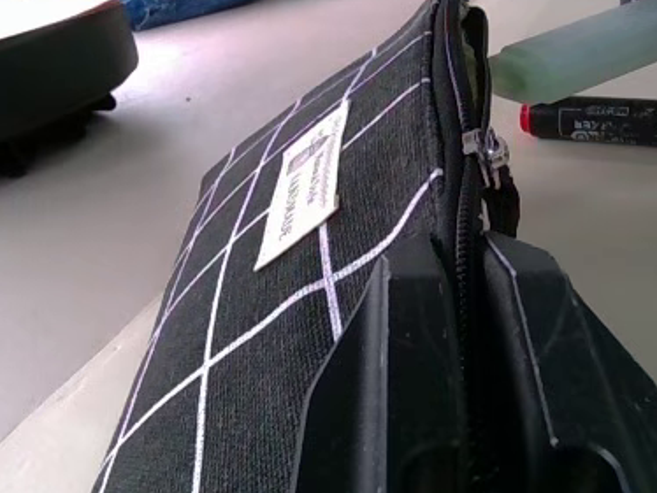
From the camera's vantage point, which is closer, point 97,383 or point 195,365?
point 195,365

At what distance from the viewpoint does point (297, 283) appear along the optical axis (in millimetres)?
142

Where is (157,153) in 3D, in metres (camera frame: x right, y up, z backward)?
(-0.091, 0.050, -0.383)

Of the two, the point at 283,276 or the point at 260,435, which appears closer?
the point at 260,435

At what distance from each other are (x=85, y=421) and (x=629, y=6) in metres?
0.200

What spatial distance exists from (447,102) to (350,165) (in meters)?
0.029

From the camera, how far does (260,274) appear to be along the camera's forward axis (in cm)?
15.7

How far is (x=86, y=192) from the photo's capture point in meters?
0.358

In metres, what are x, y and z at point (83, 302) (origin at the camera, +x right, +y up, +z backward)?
(-0.089, -0.020, -0.267)

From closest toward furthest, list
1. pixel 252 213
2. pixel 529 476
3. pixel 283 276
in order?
pixel 529 476 < pixel 283 276 < pixel 252 213

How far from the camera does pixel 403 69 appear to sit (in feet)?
0.557

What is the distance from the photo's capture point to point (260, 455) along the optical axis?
118 mm

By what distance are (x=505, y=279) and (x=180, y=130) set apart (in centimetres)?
34.9

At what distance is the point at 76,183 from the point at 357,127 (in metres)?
0.241

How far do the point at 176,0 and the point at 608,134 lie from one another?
0.487 m

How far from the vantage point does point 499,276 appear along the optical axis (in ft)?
0.268

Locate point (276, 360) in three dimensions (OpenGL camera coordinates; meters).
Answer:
(-0.009, -0.021, -0.131)

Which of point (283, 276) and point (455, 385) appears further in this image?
point (283, 276)

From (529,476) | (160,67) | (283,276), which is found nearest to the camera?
(529,476)

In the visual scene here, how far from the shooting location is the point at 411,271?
0.261 feet

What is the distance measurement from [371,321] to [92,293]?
0.218m

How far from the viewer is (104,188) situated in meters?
0.356

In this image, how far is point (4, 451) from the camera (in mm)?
209
